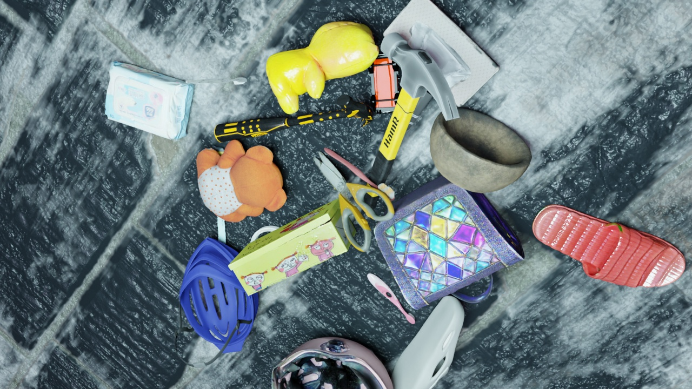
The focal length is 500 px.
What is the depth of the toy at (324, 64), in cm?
82.2
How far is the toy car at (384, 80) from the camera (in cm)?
85.2
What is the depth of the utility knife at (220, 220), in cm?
102.0
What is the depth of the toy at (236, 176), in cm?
95.7
